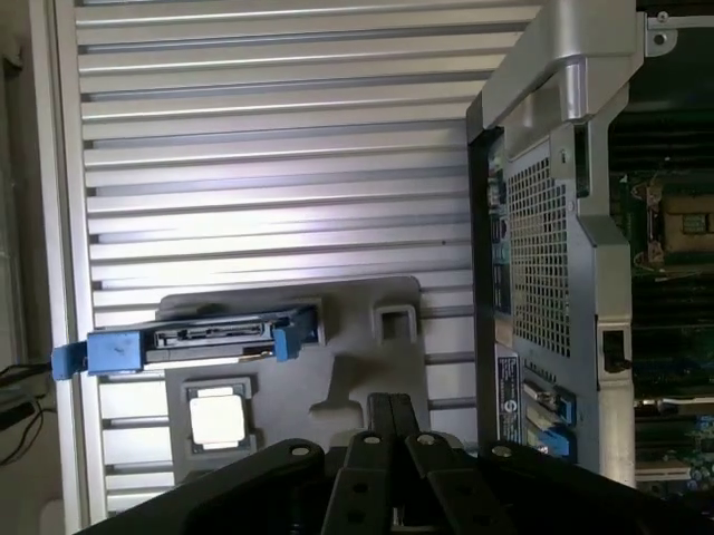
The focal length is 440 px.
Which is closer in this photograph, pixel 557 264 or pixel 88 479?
pixel 557 264

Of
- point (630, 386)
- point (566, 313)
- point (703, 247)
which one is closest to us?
point (630, 386)

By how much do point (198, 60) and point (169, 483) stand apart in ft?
1.181

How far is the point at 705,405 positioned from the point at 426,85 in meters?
0.310

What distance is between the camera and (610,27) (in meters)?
0.201

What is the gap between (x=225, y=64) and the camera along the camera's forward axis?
0.367 meters

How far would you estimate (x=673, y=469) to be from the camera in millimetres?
346

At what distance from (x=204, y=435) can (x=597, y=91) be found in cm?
35.0

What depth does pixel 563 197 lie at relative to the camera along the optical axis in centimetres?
22.9

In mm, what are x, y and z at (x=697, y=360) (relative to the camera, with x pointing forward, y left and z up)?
(355, -279, -72)

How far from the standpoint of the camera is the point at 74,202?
0.369 meters

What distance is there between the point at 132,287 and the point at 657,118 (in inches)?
17.86

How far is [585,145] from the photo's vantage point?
0.218 meters

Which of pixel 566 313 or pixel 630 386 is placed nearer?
pixel 630 386

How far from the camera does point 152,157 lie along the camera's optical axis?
36.9 cm

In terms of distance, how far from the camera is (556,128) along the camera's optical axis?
0.753ft

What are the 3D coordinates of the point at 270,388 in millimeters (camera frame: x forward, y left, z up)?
(364, 71, -96)
